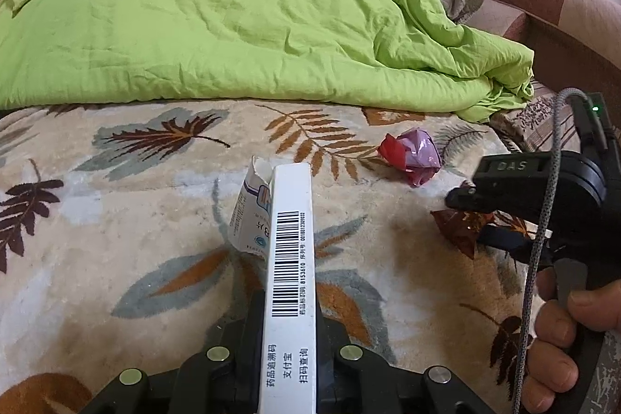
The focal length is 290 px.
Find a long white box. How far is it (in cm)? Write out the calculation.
Pixel: (289, 333)
Edges: (262, 334), (316, 334)
Size in pixels = 316 − 262 = 54 px
Actual size ≈ 1.4 cm
Depth = focal length × actual size ÷ size in pixels = 290 × 1.4 ÷ 54 = 7.5 cm
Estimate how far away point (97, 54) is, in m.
0.266
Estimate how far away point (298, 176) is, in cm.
10.6
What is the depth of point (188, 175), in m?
0.217
